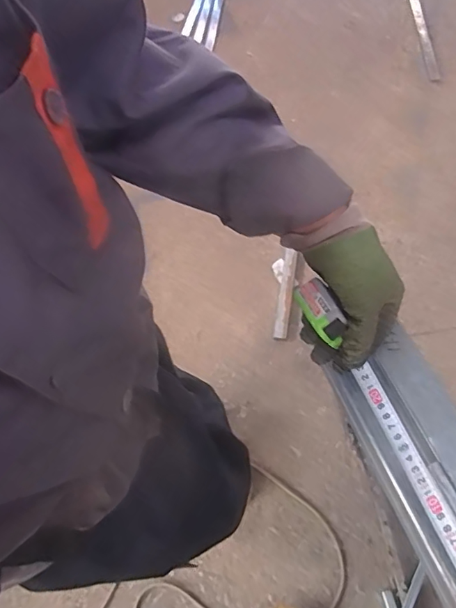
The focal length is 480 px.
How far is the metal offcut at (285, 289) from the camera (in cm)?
159.0
